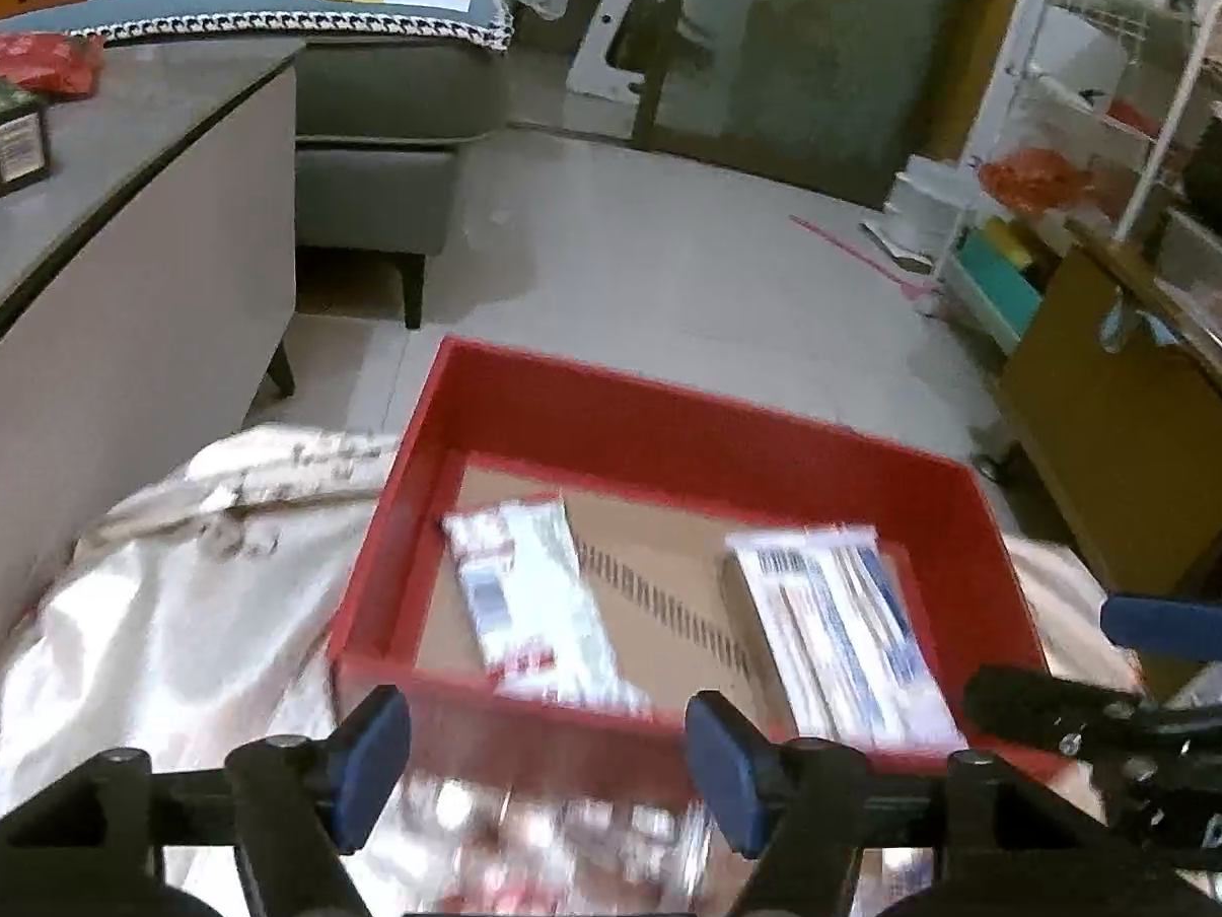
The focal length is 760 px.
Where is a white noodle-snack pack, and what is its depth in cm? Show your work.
Pixel: (538, 628)
Edge pixels: (479, 642), (591, 593)
Size in the image = √((591 - 479)² + (642 - 593)²) = 122 px
Physical size ≈ 5.4 cm
Distance from the camera = focal length · physical size / size in the image = 760 · 5.4 / 122 = 33.6 cm
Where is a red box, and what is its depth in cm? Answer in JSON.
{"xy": [561, 422], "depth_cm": 37.5}
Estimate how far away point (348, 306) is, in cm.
96.8
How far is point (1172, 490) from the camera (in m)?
0.58
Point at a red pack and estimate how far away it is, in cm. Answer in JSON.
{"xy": [37, 60], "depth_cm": 38.0}
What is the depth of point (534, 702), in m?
0.23
